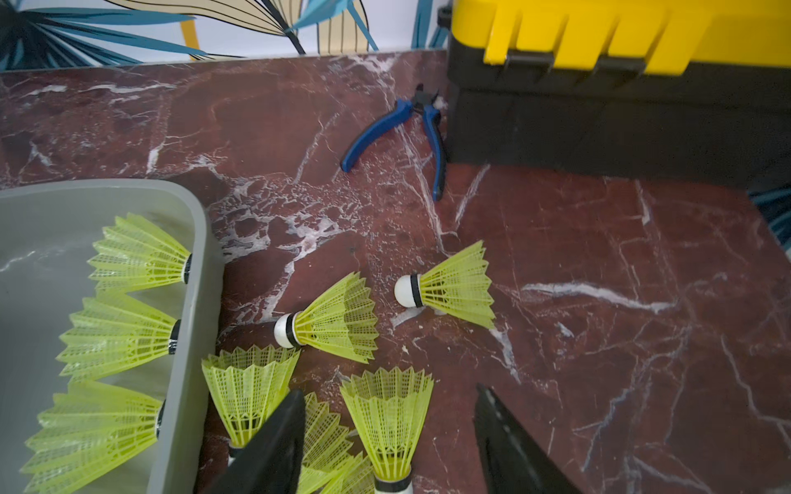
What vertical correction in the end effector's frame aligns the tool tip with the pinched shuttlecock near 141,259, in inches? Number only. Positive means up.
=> -0.9
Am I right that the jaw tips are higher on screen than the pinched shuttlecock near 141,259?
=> no
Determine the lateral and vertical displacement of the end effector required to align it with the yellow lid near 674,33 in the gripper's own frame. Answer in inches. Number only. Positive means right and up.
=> 6.5, 4.6
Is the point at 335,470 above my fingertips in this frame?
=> no
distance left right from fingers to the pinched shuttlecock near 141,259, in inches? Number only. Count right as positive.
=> -7.9
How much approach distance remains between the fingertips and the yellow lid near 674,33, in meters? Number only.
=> 0.134
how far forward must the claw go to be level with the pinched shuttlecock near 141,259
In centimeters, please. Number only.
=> 13.0
